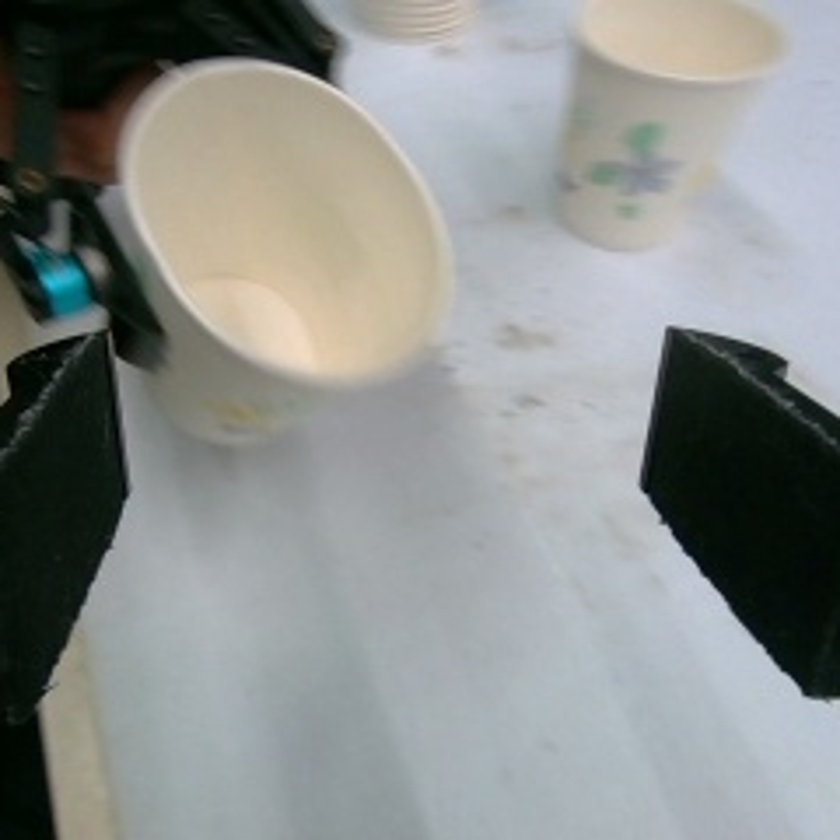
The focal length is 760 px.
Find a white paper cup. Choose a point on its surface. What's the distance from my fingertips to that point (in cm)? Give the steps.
Where the fingertips would meet: at (385, 463), depth ≈ 11.2 cm
White paper cup: at (292, 260), depth ≈ 21.5 cm
Forward = object depth - fingertip depth = 21.5 - 11.2 = 10.3 cm
Right of the fingertips ≈ -1.8 cm
Down from the fingertips ≈ -5.1 cm
Distance = √(forward² + right² + down²) = √(10.3² + (-1.8)² + (-5.1)²) = 11.6 cm
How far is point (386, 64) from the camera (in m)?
0.411
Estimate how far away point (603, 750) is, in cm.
19.8
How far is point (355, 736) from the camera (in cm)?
20.1
